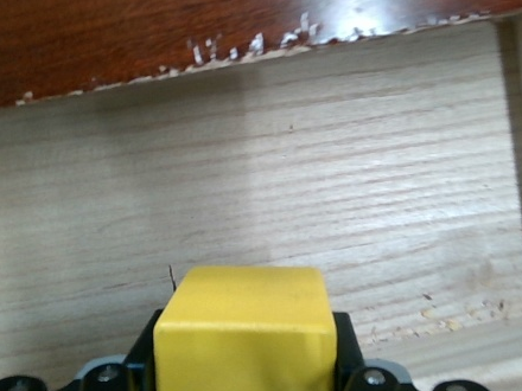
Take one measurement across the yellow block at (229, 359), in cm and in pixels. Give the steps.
Physical size ≈ 4.8 cm
Edges: (156, 359), (335, 359)
Apparent size = 335 - 156 = 179 px
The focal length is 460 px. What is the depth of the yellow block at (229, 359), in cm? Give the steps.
Distance = focal length · physical size / apparent size = 460 · 4.8 / 179 = 12.3 cm
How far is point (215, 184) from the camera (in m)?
0.235
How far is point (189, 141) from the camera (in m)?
0.233
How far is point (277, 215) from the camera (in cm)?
23.8
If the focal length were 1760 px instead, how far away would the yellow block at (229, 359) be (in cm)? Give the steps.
Distance = focal length · physical size / apparent size = 1760 · 4.8 / 179 = 47.2 cm
